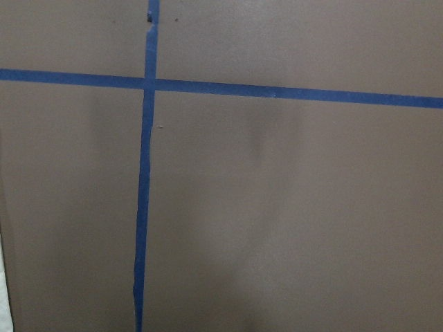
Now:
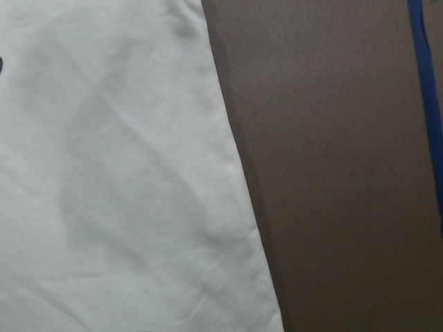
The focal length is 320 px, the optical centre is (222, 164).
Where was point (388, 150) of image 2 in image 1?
[108, 230]
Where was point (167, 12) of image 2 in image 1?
out of view
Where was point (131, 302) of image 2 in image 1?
out of view
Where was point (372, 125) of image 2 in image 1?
[99, 211]
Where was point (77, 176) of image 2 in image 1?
out of view
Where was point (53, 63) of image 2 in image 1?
out of view
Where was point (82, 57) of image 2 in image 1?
out of view
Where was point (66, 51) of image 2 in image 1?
out of view
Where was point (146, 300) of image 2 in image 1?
out of view
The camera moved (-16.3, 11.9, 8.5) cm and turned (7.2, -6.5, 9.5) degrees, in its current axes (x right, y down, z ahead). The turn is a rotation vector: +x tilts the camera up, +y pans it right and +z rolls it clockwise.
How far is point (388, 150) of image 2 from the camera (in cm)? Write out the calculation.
Match in image 1: (108, 230)
Lens distortion: small
Corrected for the turn = (108, 230) rotated by (-7.2, 6.5, -9.5) degrees = (160, 286)
Disparity in x = 160 - 388 = -228 px
Pixels from centre = 160 - 222 = -62 px
Depth = (focal length * move right - pixels from centre * move ahead) / disparity = (320 * (-16.3) - (-62) * 8.5) / (-228) = (-5216 - (-527)) / (-228) = -4689 / (-228) = 20.6 cm
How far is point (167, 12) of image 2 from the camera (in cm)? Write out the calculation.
Match in image 1: out of view, so can't triangulate
Depth by eye: about 21.7 cm
